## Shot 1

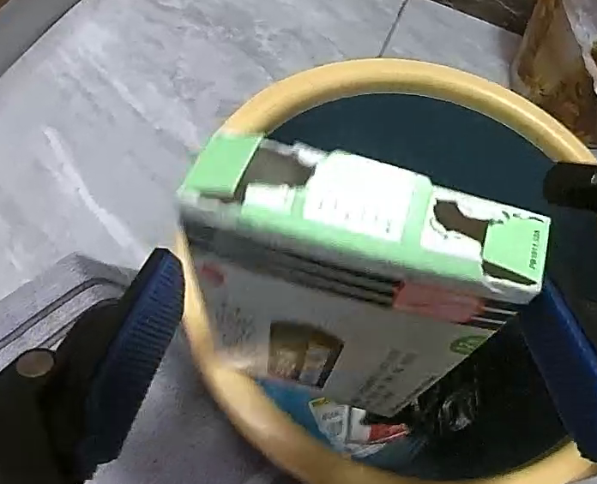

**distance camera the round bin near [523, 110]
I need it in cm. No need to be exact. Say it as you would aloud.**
Thirty-one centimetres

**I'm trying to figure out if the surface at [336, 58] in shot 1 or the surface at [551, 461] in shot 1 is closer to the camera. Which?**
The surface at [551, 461] in shot 1

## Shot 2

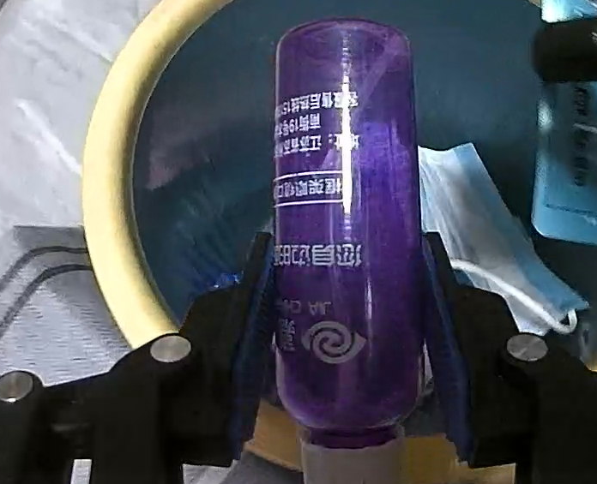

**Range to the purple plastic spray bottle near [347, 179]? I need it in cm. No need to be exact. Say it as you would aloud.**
Ten centimetres

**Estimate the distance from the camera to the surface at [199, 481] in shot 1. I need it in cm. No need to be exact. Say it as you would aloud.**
Twenty-two centimetres

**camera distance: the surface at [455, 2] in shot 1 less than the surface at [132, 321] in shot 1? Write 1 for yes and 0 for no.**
0

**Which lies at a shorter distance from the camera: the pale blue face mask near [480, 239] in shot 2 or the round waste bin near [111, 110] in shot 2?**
The round waste bin

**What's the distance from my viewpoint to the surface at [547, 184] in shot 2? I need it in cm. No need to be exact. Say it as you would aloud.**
Fourteen centimetres

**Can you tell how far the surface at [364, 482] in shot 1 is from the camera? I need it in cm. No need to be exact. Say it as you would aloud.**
Nineteen centimetres

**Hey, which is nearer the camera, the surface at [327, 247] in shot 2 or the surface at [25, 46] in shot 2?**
The surface at [327, 247] in shot 2

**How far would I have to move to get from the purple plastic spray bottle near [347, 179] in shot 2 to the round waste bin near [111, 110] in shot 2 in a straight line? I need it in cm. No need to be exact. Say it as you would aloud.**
Fourteen centimetres

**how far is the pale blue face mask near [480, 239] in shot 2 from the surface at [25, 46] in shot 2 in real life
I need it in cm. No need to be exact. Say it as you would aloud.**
Fifty-seven centimetres

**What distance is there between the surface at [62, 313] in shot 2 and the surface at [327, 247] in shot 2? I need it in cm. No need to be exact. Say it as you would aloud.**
Sixteen centimetres

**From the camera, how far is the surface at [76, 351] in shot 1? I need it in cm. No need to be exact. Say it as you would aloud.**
Eight centimetres

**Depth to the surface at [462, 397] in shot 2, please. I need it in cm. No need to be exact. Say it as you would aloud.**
Eight centimetres

